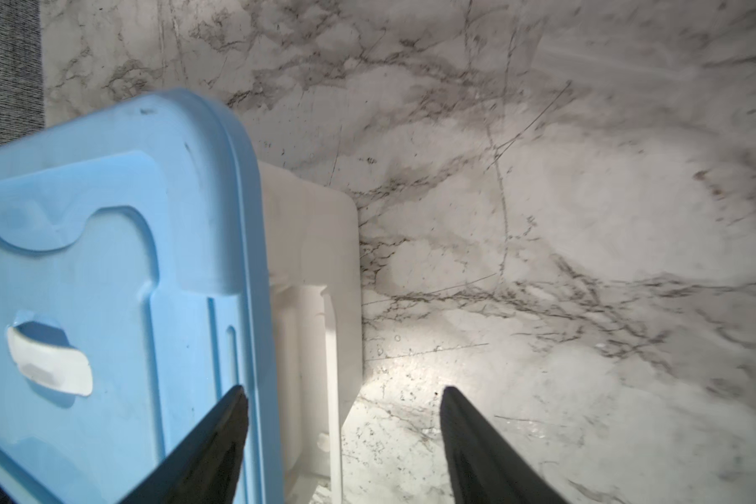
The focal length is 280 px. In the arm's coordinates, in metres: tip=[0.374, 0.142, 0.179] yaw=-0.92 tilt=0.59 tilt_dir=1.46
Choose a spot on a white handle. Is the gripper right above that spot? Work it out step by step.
White handle: at (55, 366)
Spot straight below the gripper: (424, 290)
Gap right in the image ≈ -0.178 m
Gap up in the image ≈ -0.021 m
Image right, in the arm's axes = (cos(yaw), sin(yaw)) = (cos(-0.92), sin(-0.92)) = (0.606, -0.796)
Image up, in the arm's axes = (-sin(yaw), cos(yaw)) = (0.796, 0.606)
Move = gap right * image right + gap up * image up = -0.178 * (0.606, -0.796) + (-0.021) * (0.796, 0.606) = (-0.125, 0.129) m
Goal = tip + move = (0.374, 0.142) + (-0.125, 0.129) = (0.249, 0.271) m
Distance to move = sqrt((-0.125)^2 + 0.129^2) = 0.180 m
Lined up (within 0.02 m)? 0.180 >= 0.02, so no
